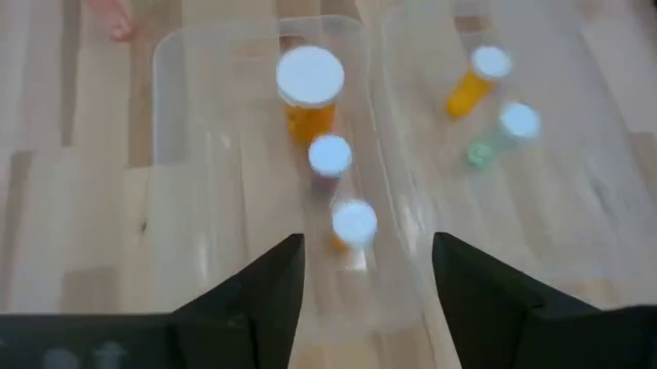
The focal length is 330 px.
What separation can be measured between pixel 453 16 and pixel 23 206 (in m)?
0.407

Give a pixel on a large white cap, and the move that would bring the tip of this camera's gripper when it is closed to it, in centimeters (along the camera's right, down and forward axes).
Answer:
(310, 76), offset (-2.3, -9.0, 10.5)

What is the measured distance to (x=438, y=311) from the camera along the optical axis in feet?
0.799

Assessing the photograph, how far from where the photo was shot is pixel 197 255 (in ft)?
0.805

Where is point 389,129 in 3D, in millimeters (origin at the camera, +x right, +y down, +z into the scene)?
(51, -49, 286)

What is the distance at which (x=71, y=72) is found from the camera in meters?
0.284

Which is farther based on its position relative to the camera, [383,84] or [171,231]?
[383,84]

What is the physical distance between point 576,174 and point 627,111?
0.092 m

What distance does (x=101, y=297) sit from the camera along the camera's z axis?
23.3 cm

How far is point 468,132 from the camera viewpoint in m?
0.290

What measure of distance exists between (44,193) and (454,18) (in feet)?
1.281

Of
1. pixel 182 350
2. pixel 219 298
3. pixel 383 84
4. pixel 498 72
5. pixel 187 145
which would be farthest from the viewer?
pixel 383 84

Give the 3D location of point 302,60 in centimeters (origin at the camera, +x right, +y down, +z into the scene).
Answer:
(-1.8, -8.3, 21.8)

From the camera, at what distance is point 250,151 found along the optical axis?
0.893ft

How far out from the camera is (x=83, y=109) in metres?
0.275

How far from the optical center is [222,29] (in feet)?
1.007

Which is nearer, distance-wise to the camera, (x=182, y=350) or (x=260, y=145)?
(x=182, y=350)

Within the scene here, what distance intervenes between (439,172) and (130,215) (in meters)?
0.247
